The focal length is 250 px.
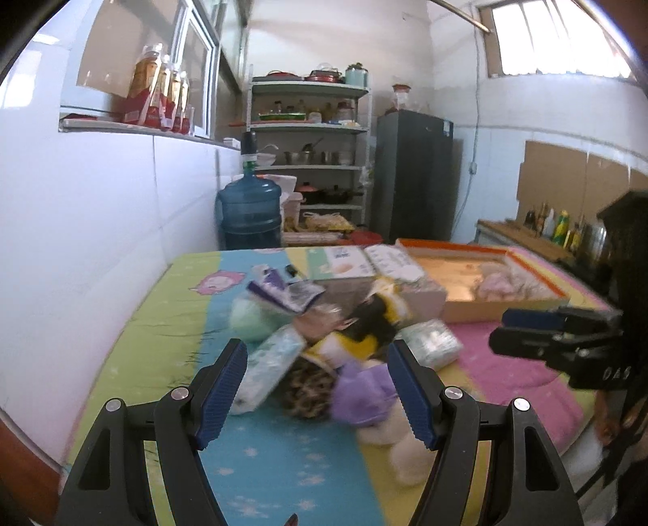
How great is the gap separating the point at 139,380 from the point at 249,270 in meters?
0.26

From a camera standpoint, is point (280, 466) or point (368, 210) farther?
point (368, 210)

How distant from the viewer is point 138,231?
0.33 m

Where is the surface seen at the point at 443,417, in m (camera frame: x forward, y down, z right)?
(0.066, 0.047, 0.041)

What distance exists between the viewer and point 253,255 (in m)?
0.47

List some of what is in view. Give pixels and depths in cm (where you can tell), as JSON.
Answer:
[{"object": "dark fridge", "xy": [413, 174], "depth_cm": 187.4}, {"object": "purple dress", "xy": [365, 395], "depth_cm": 15.4}, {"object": "water jug", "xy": [249, 213]}, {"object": "white wall", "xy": [101, 243]}]

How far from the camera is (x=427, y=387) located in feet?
0.26

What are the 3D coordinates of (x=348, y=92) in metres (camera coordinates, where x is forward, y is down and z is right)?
(1.740, -1.616, 0.251)

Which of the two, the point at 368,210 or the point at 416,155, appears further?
the point at 368,210

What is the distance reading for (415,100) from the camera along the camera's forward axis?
2.02 m

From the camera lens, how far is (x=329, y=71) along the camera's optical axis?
62.12 inches

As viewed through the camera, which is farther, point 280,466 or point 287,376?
point 287,376

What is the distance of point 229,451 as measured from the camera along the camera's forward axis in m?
0.14

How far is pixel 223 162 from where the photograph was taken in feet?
3.33

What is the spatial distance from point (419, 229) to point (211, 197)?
72.49 inches

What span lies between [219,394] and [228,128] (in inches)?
83.94

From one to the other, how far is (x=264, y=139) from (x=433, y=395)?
2.36 m

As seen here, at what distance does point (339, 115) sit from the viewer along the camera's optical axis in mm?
1963
